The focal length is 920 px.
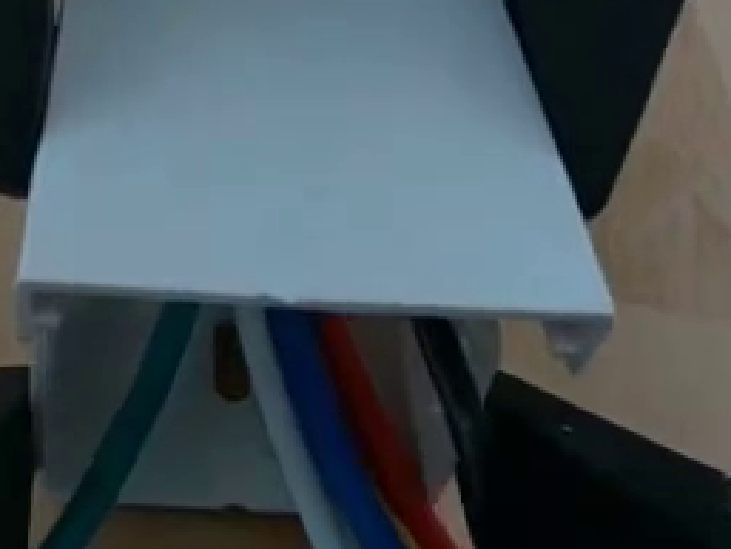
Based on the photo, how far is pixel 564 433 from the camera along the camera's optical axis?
0.303 feet

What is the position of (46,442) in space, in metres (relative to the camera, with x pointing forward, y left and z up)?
(0.106, 0.038, -0.020)

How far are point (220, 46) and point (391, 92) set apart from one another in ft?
0.058

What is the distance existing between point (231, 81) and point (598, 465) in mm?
48

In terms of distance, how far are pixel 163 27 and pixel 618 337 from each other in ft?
0.303

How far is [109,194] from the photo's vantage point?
0.078 metres

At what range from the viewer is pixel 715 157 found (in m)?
0.192

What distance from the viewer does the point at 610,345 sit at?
0.153 meters

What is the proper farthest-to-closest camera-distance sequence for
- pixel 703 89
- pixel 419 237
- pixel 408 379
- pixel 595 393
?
pixel 703 89 > pixel 595 393 > pixel 408 379 > pixel 419 237

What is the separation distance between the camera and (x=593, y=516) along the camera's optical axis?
0.084 meters

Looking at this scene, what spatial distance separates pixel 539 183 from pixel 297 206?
2.3cm

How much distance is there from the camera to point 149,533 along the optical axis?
114mm

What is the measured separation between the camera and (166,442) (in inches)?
4.56

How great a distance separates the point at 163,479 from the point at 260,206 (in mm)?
51

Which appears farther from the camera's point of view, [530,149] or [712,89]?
[712,89]

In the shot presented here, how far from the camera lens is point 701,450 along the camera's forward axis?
0.144 meters

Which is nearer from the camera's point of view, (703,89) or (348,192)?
(348,192)

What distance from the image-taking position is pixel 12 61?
0.089 m

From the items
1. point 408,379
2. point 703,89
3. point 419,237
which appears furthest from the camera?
point 703,89

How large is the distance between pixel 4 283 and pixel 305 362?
5.1 centimetres

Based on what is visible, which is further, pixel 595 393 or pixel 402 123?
pixel 595 393

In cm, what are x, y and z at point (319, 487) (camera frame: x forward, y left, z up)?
(11.0, 0.6, -2.5)

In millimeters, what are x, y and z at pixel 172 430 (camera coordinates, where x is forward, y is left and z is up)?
(116, 25, -20)
